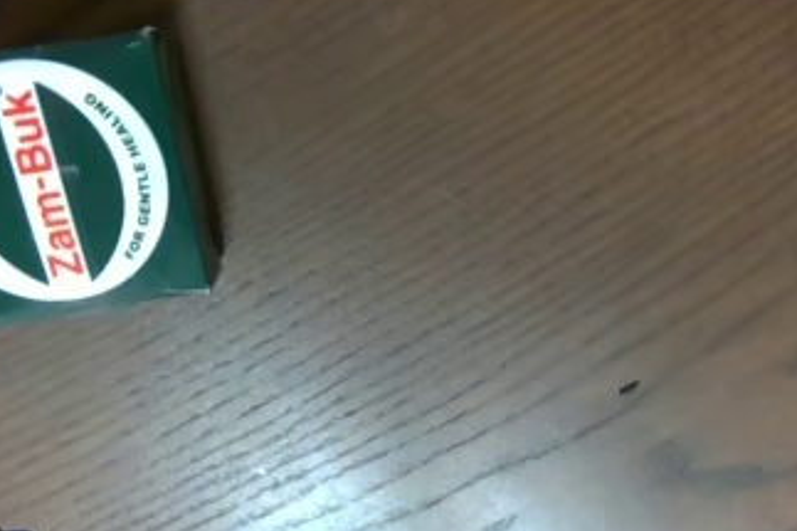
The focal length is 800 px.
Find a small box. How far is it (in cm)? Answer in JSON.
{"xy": [43, 137], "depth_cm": 17.6}
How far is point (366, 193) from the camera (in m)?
0.218
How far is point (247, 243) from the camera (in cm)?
21.9
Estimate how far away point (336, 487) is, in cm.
24.8
